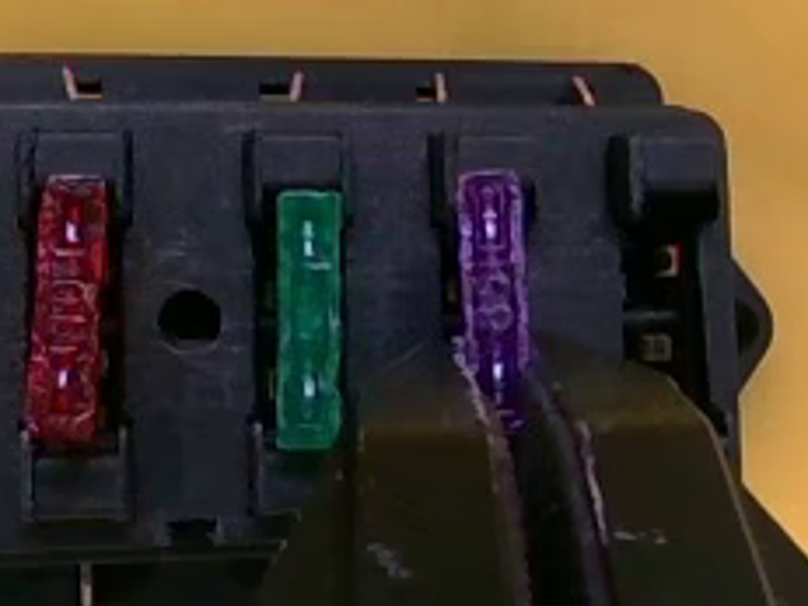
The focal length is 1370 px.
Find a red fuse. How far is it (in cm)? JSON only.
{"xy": [68, 359], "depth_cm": 10.5}
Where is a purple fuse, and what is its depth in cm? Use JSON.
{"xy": [494, 267], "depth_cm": 10.9}
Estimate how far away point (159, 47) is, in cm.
13.2
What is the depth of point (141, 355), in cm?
11.0
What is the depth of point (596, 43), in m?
0.135
